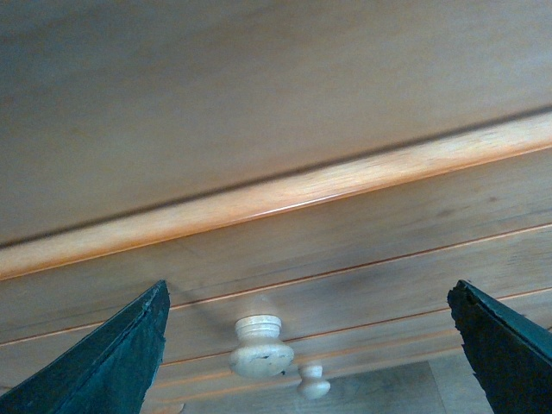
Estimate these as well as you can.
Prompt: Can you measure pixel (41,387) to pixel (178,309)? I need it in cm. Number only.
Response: 5.5

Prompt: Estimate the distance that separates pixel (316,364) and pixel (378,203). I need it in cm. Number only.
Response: 16.9

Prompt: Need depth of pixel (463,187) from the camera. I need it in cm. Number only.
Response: 8.0

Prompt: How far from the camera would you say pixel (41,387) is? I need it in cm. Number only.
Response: 6.2

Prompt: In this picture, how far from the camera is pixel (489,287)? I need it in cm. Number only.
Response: 13.6

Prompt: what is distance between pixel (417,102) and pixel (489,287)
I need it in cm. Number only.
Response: 10.3

